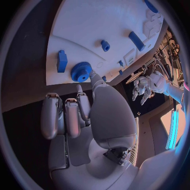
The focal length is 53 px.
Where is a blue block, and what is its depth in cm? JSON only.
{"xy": [62, 60], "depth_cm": 6.2}
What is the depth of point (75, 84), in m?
0.22
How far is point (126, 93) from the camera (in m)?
2.12
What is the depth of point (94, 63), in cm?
14.2
